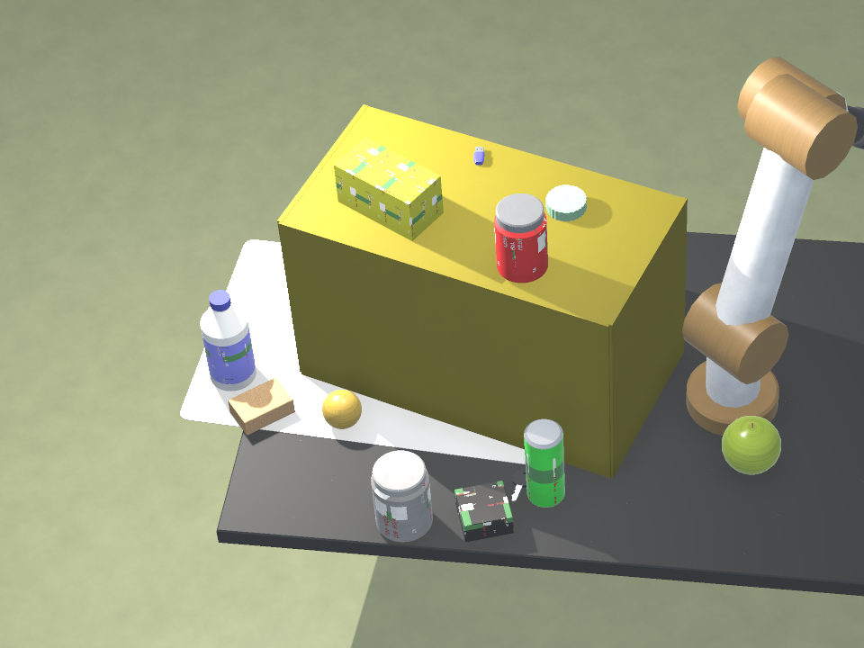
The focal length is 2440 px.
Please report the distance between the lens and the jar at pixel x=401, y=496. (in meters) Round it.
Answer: 3.3 meters
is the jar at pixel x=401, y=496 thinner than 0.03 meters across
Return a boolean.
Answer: false
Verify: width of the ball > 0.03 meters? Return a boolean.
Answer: true
